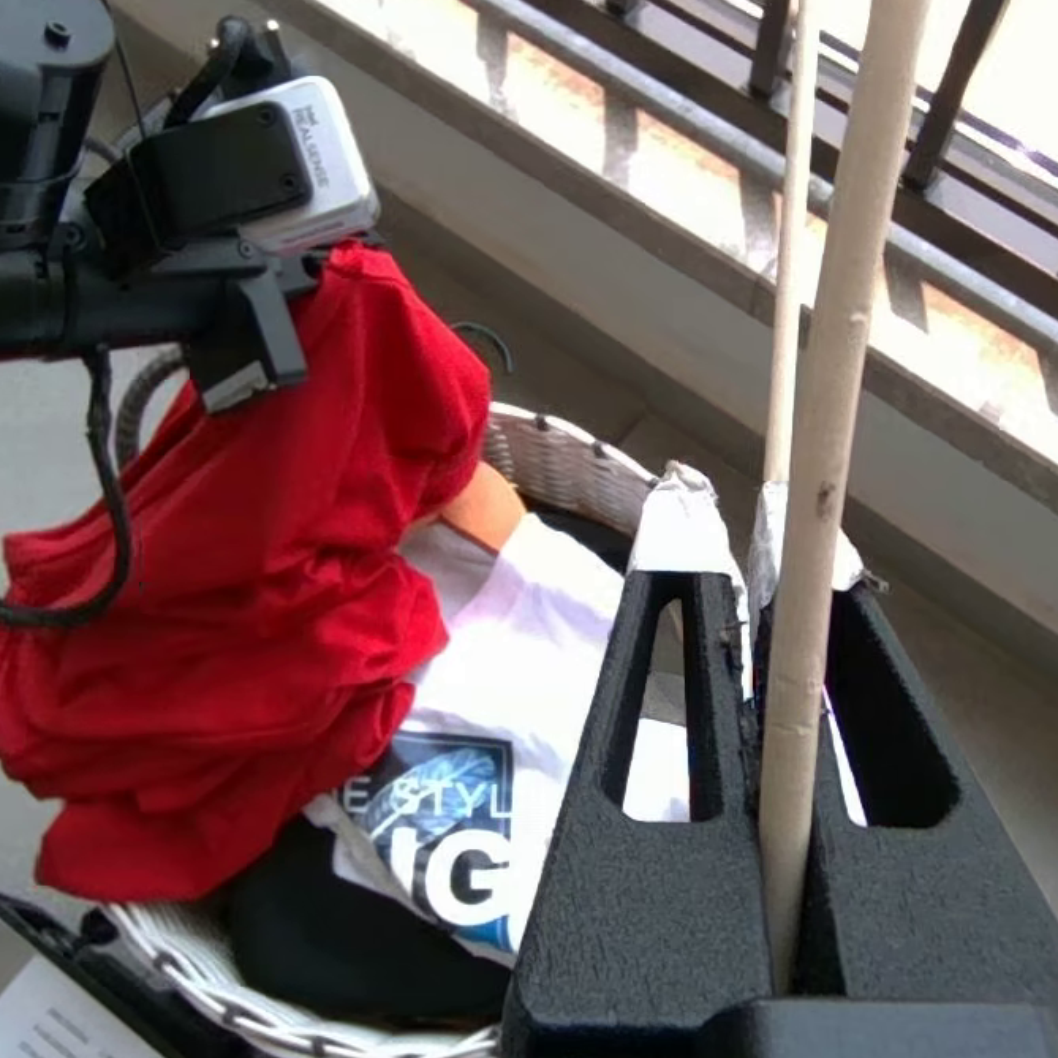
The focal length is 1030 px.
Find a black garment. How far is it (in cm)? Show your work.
Pixel: (339, 952)
Endpoints: (243, 873), (440, 1025)
Size in the image = √((440 − 243)² + (1025 − 873)²) = 249 px
Real size ≈ 12.4 cm
Depth = focal length × real size ÷ size in the image = 1030 × 12.4 ÷ 249 = 51.3 cm
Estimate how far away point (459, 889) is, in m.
0.478
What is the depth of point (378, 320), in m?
0.444
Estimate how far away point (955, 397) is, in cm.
69.1
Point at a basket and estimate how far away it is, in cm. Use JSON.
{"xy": [571, 475], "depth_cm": 62.0}
